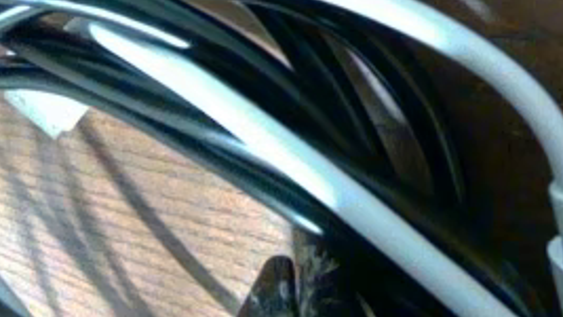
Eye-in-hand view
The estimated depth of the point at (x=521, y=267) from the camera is 7 centimetres.
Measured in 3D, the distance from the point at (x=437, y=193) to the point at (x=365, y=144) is 1 centimetre.
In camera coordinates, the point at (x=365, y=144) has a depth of 7 centimetres.
